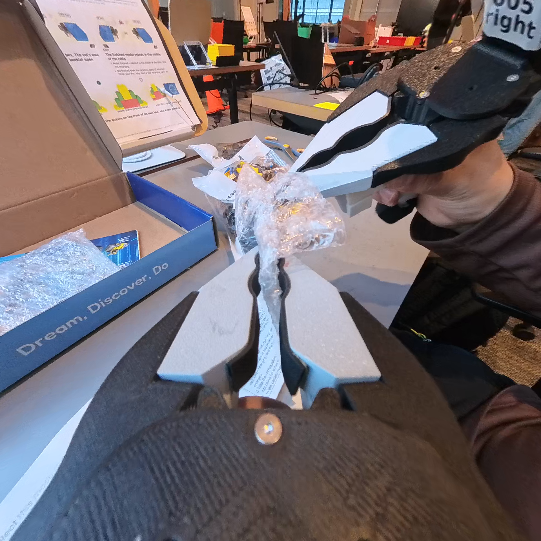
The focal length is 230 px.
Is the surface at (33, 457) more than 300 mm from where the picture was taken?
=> No.
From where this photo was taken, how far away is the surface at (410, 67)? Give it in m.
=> 0.156
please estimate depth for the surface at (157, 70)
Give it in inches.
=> 19.6
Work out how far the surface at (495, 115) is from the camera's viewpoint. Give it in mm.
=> 129
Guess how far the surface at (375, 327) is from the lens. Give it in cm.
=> 7.9
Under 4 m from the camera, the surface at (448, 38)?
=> Yes.
